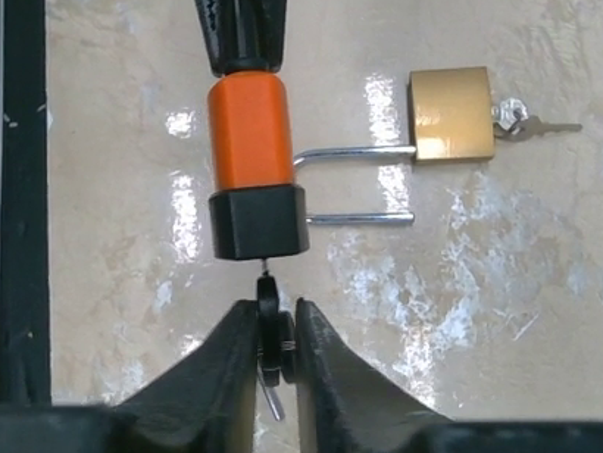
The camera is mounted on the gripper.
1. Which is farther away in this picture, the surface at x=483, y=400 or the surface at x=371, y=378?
Looking at the surface at x=483, y=400 and the surface at x=371, y=378, the one further back is the surface at x=483, y=400.
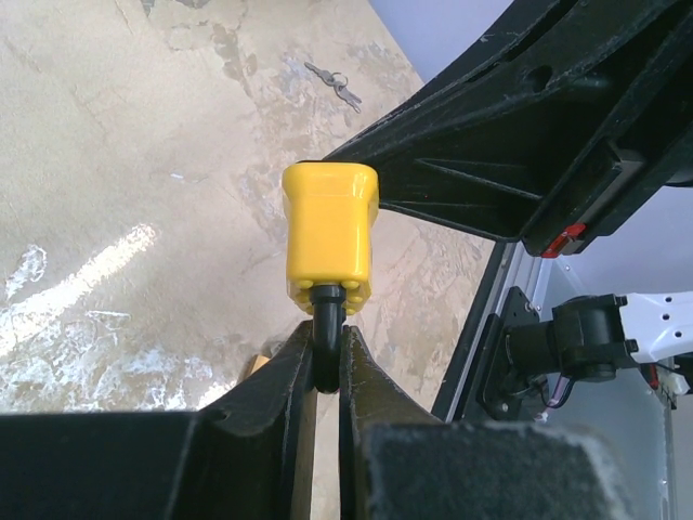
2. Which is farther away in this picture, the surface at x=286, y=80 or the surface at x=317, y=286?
Looking at the surface at x=286, y=80 and the surface at x=317, y=286, the one further back is the surface at x=286, y=80.
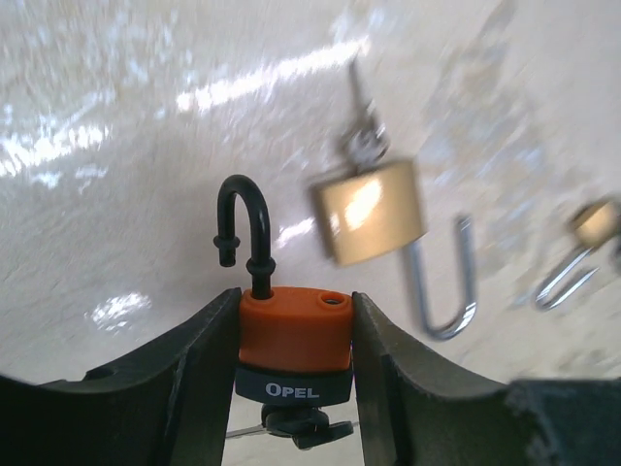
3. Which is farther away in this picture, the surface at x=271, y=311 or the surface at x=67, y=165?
Looking at the surface at x=271, y=311 and the surface at x=67, y=165, the one further back is the surface at x=67, y=165.
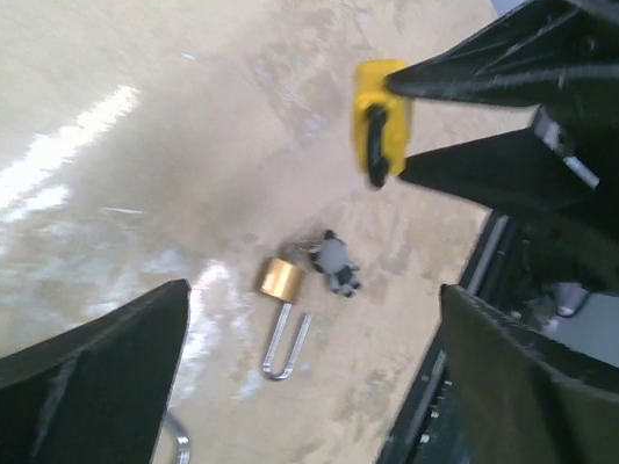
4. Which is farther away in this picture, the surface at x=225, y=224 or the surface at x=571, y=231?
Looking at the surface at x=225, y=224 and the surface at x=571, y=231, the one further back is the surface at x=225, y=224.
